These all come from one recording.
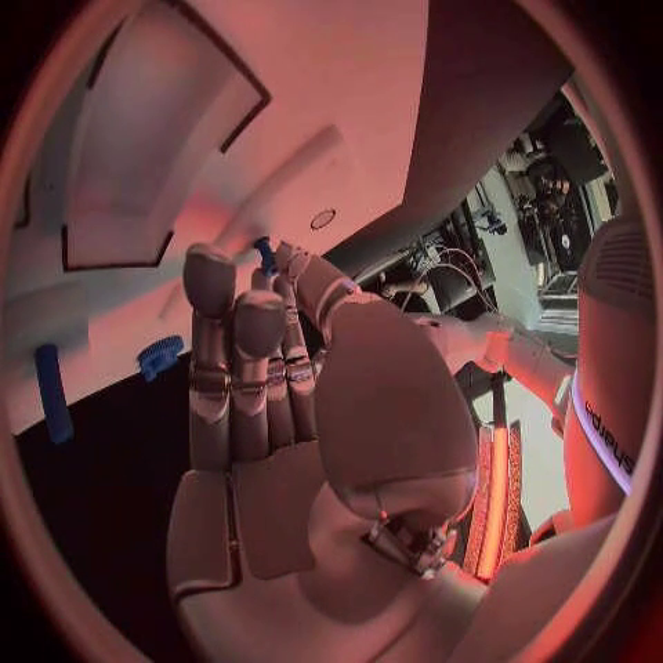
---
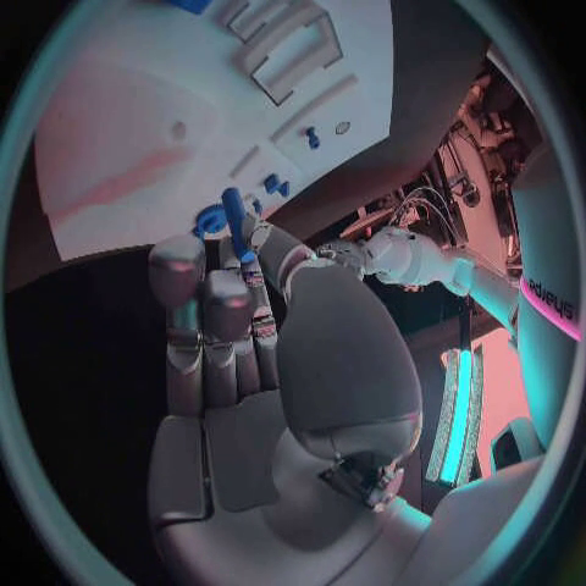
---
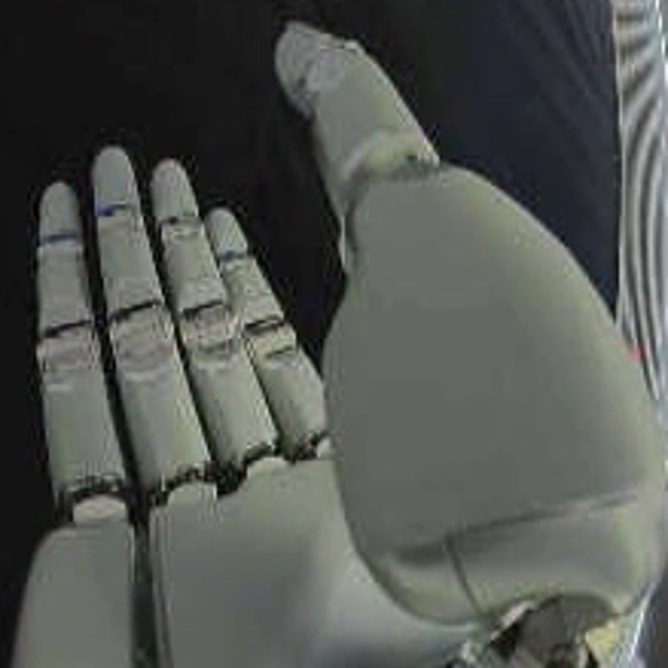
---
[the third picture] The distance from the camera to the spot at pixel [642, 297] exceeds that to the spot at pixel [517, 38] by 15 in.
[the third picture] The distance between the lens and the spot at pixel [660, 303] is 50 in.
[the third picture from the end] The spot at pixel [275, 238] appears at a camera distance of 5 in.
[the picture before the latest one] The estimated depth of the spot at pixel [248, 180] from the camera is 8 in.
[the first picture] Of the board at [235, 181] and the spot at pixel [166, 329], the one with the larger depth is the spot at pixel [166, 329].
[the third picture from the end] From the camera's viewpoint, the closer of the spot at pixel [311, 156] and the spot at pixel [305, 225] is the spot at pixel [311, 156].
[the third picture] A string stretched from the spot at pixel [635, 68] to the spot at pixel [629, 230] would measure 23 in.
